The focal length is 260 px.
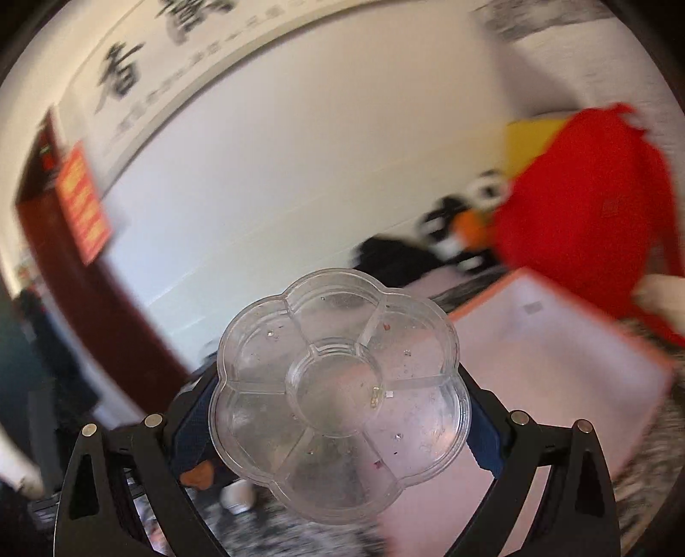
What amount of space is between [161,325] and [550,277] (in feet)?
4.57

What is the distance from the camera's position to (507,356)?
1.227 feet

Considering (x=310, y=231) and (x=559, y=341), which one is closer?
(x=559, y=341)

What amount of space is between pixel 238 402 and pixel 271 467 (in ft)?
0.09

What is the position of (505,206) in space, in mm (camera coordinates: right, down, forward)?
(341, -170, 435)

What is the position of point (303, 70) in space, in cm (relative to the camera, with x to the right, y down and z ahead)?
(-10.1, -66.7, 58.6)

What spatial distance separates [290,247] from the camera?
85.3cm

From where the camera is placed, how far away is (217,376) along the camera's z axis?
0.09 m

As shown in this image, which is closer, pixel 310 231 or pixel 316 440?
pixel 316 440

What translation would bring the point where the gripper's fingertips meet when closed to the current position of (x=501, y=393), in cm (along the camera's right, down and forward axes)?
(25.5, 12.3, 20.0)

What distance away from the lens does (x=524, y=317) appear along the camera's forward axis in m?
0.40

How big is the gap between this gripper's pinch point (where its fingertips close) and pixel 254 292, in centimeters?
85.6

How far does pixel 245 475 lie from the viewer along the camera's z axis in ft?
0.26

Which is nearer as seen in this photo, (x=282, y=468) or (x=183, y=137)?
(x=282, y=468)

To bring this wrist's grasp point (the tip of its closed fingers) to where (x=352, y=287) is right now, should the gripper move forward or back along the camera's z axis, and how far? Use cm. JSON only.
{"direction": "back", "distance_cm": 2.6}

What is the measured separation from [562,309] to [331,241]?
2.240 ft

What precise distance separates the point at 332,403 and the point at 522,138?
89.5 centimetres

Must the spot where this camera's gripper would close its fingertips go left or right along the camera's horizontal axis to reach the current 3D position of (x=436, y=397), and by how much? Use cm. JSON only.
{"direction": "right", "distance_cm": 3.5}

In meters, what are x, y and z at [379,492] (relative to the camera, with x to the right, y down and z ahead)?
(0.016, 0.074, 0.076)

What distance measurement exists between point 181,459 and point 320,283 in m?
0.08

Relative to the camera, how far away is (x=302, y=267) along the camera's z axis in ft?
2.90

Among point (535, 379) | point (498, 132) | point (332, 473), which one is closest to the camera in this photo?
point (332, 473)

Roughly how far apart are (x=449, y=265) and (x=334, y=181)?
1.384 feet

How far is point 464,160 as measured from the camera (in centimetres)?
69.4

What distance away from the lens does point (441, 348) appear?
0.09 meters

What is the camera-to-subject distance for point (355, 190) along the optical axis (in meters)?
0.76

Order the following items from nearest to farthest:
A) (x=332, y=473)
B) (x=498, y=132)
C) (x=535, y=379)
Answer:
(x=332, y=473), (x=535, y=379), (x=498, y=132)
